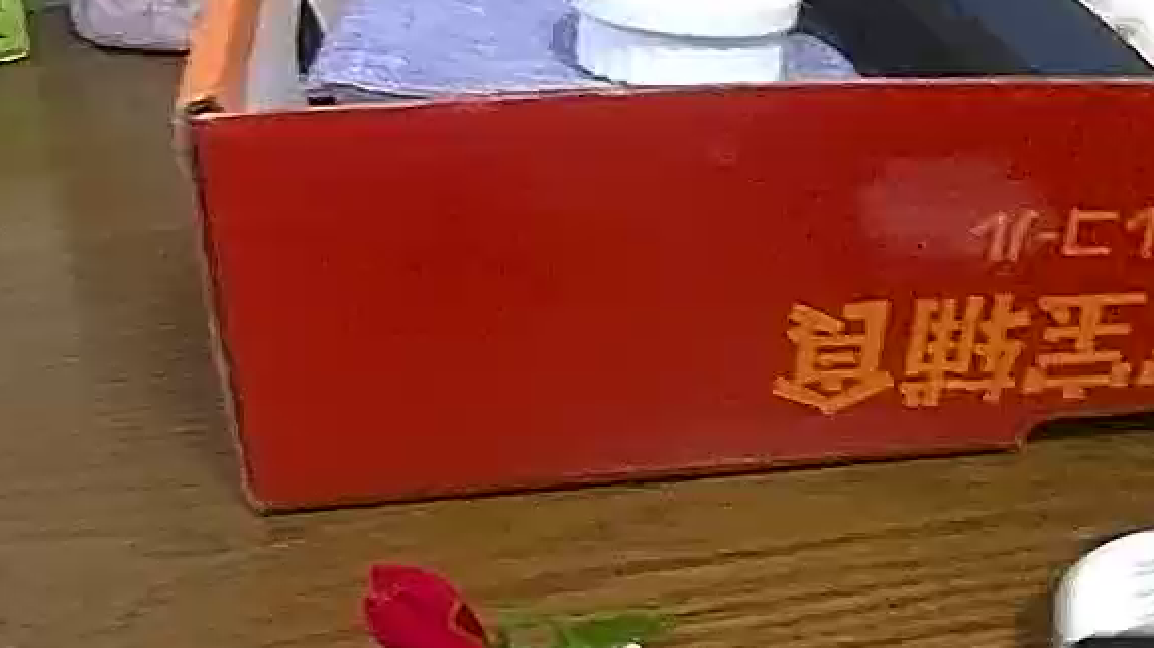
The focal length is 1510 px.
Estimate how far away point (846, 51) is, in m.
0.28
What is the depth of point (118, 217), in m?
0.35
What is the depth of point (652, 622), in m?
0.22
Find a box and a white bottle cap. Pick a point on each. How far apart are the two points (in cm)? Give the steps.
Box: at (567, 287), depth ≈ 22.5 cm
White bottle cap: at (646, 23), depth ≈ 25.1 cm
Offset across the image ≈ 5.2 cm
Depth offset = 25.1 - 22.5 = 2.6 cm
Distance = √(offset across the image² + depth offset²) = √(5.2² + 2.6²) = 5.8 cm
